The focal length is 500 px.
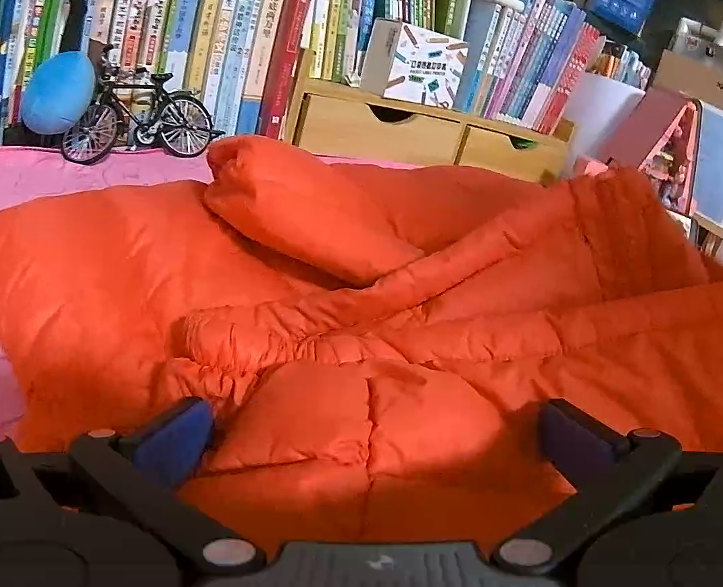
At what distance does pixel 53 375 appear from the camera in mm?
140

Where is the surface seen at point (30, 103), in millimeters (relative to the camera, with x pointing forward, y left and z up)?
(341, 284, 160)

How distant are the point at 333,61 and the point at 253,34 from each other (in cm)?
12.5

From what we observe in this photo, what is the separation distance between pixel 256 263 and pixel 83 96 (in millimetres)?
301

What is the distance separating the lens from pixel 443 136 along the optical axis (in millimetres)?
634

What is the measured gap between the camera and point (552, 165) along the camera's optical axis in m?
0.763

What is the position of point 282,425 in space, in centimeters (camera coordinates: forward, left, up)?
(12.8, 2.1, -3.5)

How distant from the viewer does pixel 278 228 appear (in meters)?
0.202

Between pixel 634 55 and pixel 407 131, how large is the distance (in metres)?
0.480

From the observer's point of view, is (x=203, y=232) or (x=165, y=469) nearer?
(x=165, y=469)

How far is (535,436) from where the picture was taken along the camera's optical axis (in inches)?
5.18

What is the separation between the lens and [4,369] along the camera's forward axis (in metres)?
0.178

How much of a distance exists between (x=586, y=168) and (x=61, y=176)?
25.92 inches

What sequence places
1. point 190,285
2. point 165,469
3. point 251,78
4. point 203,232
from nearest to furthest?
point 165,469, point 190,285, point 203,232, point 251,78

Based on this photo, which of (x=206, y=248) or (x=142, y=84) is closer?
(x=206, y=248)

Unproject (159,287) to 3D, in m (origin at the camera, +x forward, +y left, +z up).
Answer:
(0.180, 0.076, 0.002)

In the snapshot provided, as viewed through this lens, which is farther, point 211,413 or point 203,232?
point 203,232

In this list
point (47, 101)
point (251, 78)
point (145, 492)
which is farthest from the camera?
point (251, 78)

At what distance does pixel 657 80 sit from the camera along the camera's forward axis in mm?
718

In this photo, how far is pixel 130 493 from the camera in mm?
73

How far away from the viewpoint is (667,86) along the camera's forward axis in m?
0.708

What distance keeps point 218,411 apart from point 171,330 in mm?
41

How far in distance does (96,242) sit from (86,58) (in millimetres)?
294
